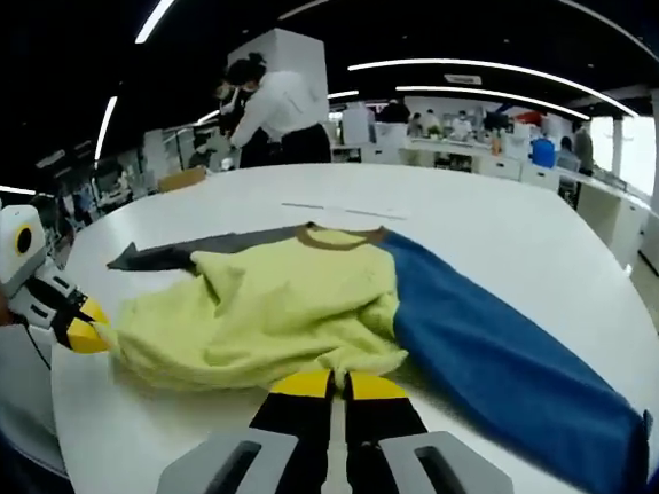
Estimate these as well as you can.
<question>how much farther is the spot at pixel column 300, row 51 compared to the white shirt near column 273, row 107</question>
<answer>About 46.3 inches.</answer>
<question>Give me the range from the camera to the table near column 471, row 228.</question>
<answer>About 14.2 inches.</answer>
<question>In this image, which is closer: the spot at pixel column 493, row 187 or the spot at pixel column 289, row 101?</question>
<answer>The spot at pixel column 493, row 187.</answer>
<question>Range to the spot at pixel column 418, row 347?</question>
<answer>About 6.0 inches.</answer>
